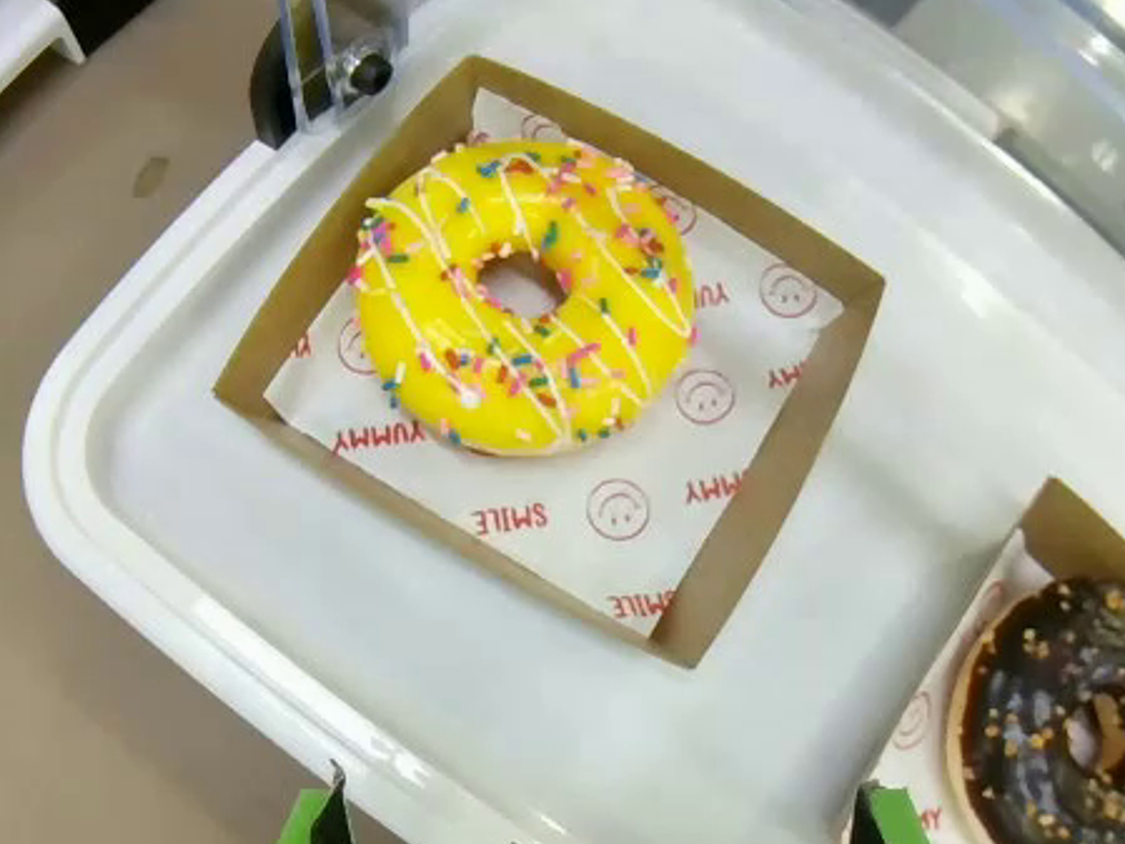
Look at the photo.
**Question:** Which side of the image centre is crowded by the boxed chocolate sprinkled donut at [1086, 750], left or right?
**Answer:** right

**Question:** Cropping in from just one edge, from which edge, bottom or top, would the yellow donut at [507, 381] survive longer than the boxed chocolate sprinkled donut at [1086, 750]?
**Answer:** bottom

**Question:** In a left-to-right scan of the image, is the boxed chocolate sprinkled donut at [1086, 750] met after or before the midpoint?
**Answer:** after

